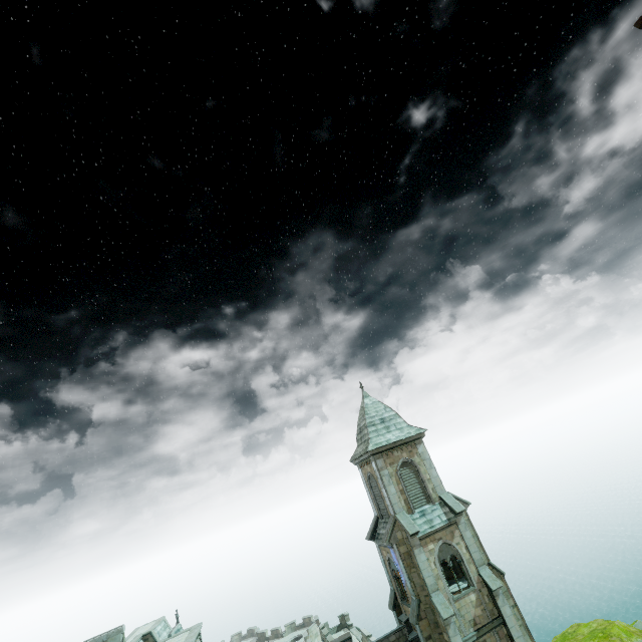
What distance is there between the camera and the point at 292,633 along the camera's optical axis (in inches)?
2395

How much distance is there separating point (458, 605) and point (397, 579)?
508 cm

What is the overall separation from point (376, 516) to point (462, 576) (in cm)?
828

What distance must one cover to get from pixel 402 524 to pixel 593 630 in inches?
481

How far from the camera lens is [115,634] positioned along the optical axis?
62.8ft

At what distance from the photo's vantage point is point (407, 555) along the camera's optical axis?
77.0 feet

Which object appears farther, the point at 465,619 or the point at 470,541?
the point at 470,541

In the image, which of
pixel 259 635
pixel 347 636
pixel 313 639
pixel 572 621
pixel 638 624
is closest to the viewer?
pixel 638 624

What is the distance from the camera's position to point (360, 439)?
99.3 ft

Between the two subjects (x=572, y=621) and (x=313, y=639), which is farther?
(x=572, y=621)

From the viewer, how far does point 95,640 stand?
742 inches

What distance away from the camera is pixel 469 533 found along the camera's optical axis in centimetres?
2417

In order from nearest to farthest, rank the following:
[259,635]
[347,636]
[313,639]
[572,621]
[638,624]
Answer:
[638,624], [347,636], [313,639], [259,635], [572,621]

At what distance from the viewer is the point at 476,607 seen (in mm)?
21859

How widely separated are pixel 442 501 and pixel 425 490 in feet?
4.68

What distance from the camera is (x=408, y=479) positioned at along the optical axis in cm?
2625

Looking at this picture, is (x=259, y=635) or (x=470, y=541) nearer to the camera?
(x=470, y=541)

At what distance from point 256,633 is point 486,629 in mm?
64774

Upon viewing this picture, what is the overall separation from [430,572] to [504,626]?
220 inches

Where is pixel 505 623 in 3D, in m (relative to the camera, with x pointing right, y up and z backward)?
(12.29, -20.20, -21.44)

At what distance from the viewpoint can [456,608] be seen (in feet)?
71.1

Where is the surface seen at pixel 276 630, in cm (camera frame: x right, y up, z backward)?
(-855, -5926, -6147)

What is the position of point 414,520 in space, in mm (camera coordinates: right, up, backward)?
(7122, -15120, -24375)
